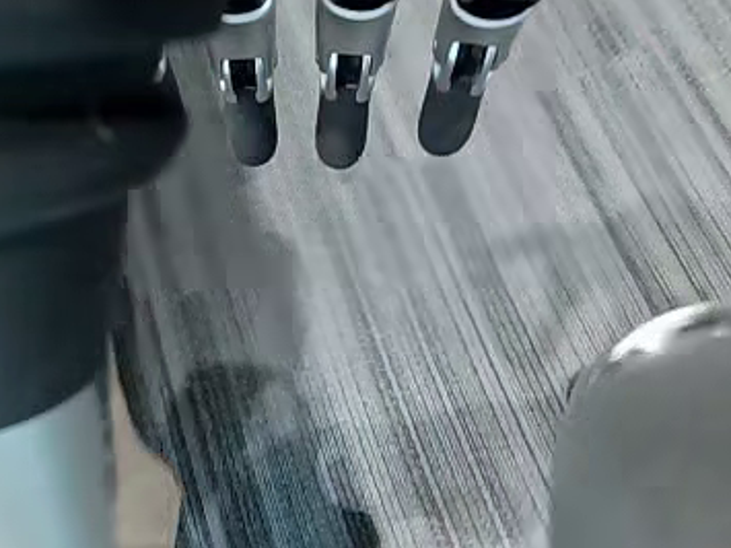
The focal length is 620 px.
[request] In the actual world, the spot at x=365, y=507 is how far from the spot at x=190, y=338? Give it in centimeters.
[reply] around 24.3 cm
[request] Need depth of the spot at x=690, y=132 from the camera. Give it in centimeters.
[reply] around 62.2 cm
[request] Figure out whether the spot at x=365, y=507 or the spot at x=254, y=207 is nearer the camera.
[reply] the spot at x=365, y=507
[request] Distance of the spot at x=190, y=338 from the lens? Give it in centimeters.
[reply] around 63.6 cm
